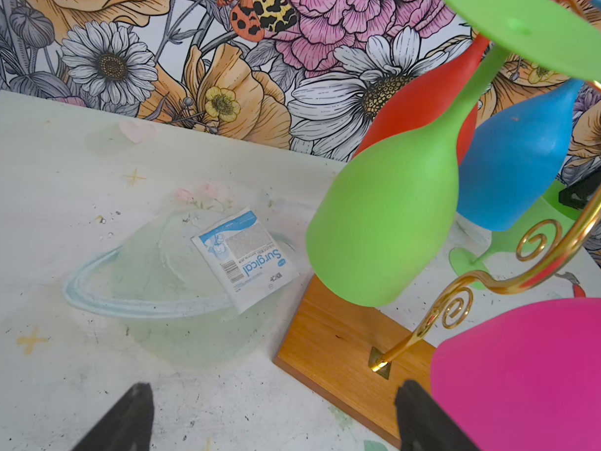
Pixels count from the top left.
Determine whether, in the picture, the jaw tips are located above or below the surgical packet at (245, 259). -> In the picture, the jaw tips are below the surgical packet at (245, 259).
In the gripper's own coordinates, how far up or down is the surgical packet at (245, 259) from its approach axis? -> Move the gripper 5.8 inches down.
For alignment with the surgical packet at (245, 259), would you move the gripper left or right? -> Confirmed: left.
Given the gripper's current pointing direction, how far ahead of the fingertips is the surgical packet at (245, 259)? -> 11.4 inches along the approach axis.
